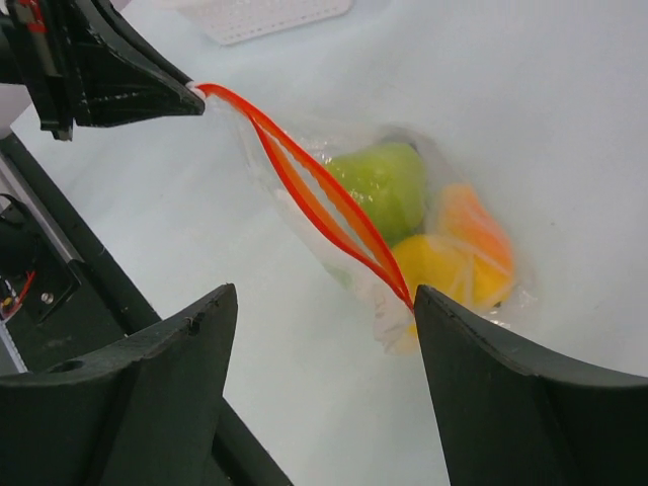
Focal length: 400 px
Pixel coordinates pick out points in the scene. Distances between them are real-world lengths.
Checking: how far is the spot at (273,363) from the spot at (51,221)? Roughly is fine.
About 395 mm
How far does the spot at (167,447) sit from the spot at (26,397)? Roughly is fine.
About 46 mm
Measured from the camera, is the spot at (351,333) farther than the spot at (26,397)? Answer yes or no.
Yes
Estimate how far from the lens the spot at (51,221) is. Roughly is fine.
About 541 mm
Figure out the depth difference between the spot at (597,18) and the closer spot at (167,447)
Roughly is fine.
About 325 mm
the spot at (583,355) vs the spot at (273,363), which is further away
The spot at (273,363)
